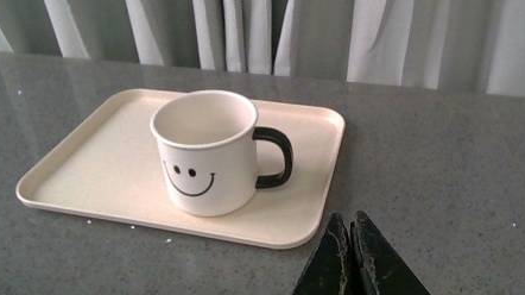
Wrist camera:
Q: I'm curious, is the mug wider than 6.8 cm?
A: yes
Q: Toward the plate at (102,174): must the mug shift left or right in the frame?
A: left
